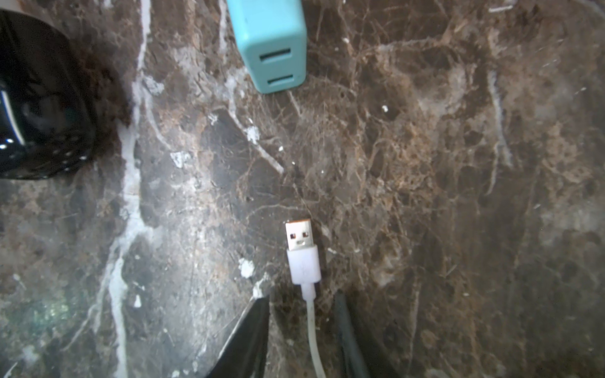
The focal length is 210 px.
1. Report fingertip-to-USB plug range. (in cm)
The separation between the fingertips and the USB plug measures 2.4cm.
2. Along the approach axis only, how far from the fingertips to the teal plug adapter in cm?
Along the tool axis, the teal plug adapter sits beyond the tool tip by 2.8cm.
3. to point at the teal plug adapter how must the gripper move in left right and up down
(in cm)
For the TCP to aim directly at the teal plug adapter, the required in-plane correction is 1.2cm left and 9.7cm up.
